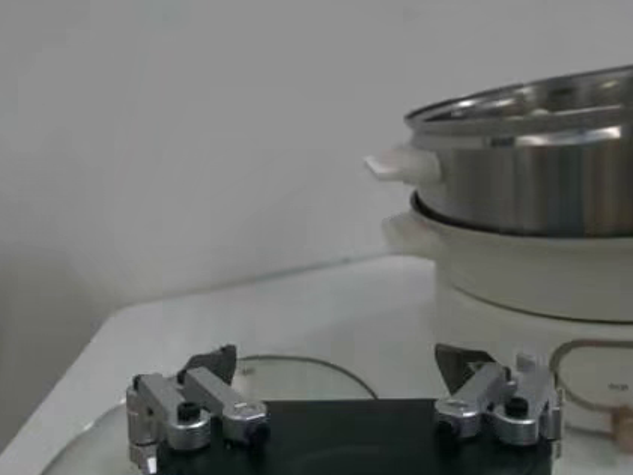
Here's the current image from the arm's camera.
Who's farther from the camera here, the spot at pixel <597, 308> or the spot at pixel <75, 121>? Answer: the spot at pixel <75, 121>
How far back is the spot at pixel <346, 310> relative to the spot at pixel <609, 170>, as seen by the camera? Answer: 32.3 cm
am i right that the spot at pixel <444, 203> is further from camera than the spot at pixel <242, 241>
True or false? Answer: false
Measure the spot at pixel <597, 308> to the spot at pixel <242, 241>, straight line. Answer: 51.0 cm
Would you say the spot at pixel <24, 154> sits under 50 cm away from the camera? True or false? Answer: false
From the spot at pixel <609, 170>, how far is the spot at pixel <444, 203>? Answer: 11.8 cm
